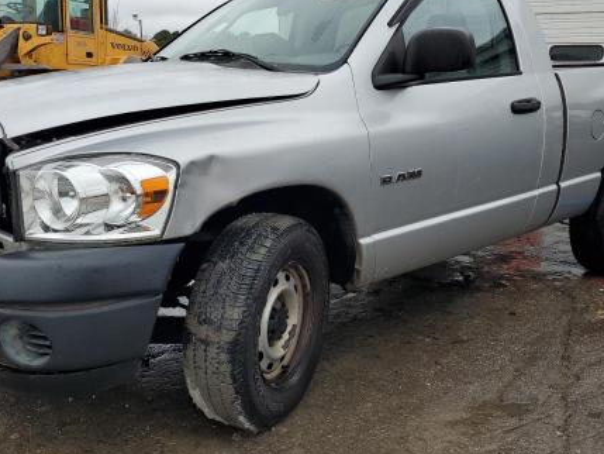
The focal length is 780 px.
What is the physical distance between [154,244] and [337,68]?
3.76 ft

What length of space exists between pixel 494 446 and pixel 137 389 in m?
1.50

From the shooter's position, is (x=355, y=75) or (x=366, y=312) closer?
(x=355, y=75)

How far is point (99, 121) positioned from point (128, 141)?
16 cm

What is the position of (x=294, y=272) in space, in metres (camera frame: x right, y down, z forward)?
(-0.03, 0.17, 2.97)

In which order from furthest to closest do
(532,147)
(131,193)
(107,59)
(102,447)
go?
(107,59) → (532,147) → (102,447) → (131,193)

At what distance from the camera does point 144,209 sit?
2.43 metres

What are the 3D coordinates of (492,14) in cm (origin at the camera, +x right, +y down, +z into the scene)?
(102, -113, 413)

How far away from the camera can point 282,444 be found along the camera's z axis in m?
2.88

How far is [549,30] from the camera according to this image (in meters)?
9.63

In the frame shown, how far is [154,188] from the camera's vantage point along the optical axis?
2.43 meters

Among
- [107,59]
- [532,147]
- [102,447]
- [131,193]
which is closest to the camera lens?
[131,193]

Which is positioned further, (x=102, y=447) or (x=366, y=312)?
(x=366, y=312)

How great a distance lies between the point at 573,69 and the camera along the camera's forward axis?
4457 millimetres

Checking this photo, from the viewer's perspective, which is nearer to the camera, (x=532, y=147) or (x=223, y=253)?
(x=223, y=253)

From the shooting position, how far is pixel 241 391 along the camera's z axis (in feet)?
8.92

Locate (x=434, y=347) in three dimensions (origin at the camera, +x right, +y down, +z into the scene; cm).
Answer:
(65, 59, 388)

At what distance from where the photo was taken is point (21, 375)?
245cm

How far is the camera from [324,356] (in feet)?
12.3

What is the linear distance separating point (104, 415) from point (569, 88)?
2.99 m

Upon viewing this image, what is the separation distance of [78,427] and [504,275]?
3118 millimetres

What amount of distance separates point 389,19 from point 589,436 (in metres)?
1.87

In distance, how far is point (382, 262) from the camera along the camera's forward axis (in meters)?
3.27
